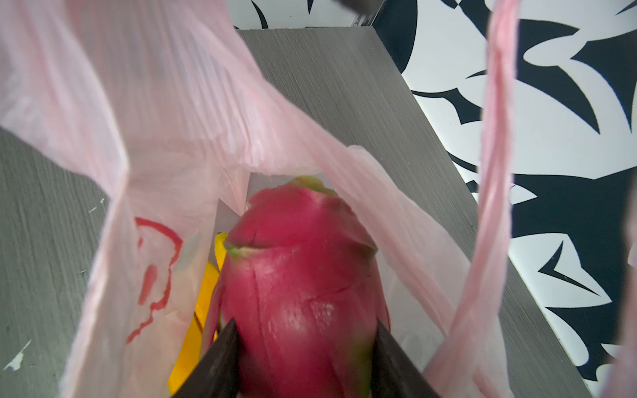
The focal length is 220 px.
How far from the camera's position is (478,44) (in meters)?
0.377

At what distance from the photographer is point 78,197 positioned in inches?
8.92

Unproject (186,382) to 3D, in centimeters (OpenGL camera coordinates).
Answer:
(-3.2, -4.7, -6.2)

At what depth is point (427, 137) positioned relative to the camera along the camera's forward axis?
0.428m

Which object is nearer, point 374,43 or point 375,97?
point 375,97

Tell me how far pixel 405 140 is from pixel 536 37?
0.687ft

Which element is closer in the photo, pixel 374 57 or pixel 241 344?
pixel 241 344

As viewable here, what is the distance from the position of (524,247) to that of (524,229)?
3.4 centimetres

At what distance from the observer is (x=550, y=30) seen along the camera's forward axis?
310 millimetres

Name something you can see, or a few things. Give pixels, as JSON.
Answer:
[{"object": "dragon fruit", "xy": [302, 292]}]

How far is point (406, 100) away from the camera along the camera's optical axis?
1.458 ft

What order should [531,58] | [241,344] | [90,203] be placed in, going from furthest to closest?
[531,58] → [90,203] → [241,344]

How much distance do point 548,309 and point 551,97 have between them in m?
0.340

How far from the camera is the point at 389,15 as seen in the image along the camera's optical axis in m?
0.489

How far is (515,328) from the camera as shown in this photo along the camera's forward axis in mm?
348

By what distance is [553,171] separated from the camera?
0.346 metres

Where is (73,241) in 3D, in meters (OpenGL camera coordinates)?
(-0.222, -0.037, -0.214)

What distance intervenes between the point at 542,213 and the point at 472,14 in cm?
33.3
